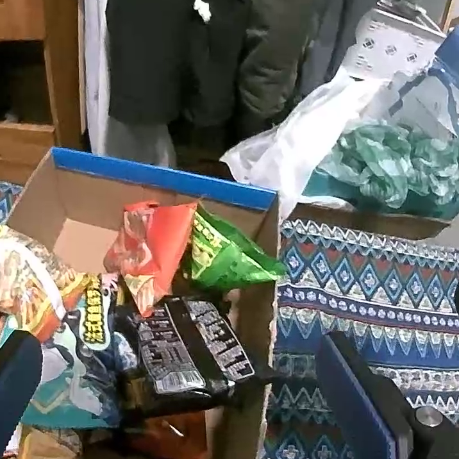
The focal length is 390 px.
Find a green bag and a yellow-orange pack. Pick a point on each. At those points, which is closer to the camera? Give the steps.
Green bag: at (224, 254), depth: about 29.3 cm
Yellow-orange pack: at (18, 283), depth: about 25.4 cm
Compare the depths: 25.4 < 29.3
Answer: yellow-orange pack
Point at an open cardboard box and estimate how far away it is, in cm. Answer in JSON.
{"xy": [166, 174], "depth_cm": 36.0}
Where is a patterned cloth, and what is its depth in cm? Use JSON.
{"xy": [403, 309], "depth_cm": 41.3}
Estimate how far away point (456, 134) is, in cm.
47.2
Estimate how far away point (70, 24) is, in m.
0.677
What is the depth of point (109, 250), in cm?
41.0
